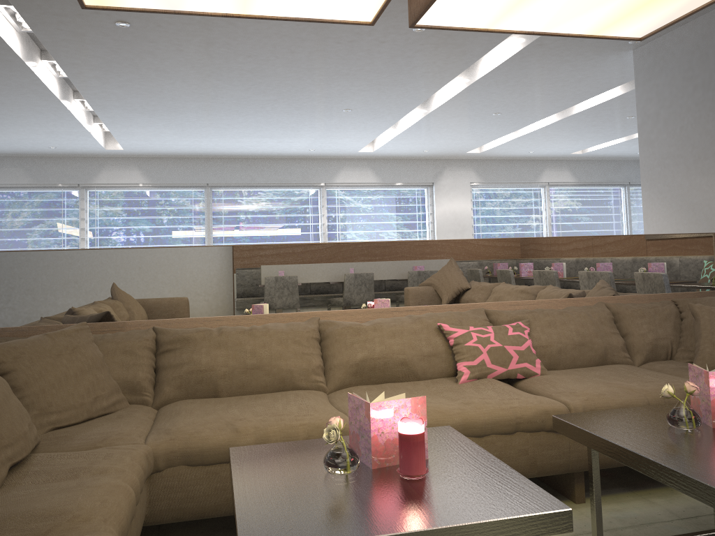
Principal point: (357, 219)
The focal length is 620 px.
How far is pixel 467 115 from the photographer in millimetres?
6962

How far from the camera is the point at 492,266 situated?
123 inches

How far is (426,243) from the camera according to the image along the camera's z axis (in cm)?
305

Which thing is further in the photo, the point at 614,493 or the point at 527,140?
the point at 527,140

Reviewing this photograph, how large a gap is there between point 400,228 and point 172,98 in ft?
16.3

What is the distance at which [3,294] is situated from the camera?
260 cm

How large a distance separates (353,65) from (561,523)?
4.25 meters

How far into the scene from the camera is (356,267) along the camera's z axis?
2.96m

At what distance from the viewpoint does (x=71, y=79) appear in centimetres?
517

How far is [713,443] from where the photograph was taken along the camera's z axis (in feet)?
5.31

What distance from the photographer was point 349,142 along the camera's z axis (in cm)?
836

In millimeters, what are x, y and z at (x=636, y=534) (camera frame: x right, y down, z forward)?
(907, 1026, 2007)

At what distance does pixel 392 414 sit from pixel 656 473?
0.65 m

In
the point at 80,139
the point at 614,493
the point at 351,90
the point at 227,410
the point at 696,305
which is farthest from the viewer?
the point at 80,139

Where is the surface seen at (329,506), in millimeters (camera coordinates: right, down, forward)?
(-58, 599, 1287)

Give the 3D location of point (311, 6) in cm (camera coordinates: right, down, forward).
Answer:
(-18, -82, 239)

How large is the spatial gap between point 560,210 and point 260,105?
246 inches

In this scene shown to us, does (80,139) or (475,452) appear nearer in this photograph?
(475,452)

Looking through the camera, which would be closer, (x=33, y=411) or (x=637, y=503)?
(x=33, y=411)

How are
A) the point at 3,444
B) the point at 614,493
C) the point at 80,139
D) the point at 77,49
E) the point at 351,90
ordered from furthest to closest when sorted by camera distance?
the point at 80,139 → the point at 351,90 → the point at 77,49 → the point at 614,493 → the point at 3,444

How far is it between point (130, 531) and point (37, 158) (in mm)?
8286

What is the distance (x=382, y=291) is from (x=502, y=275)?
0.63 meters

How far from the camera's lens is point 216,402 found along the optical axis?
2344mm
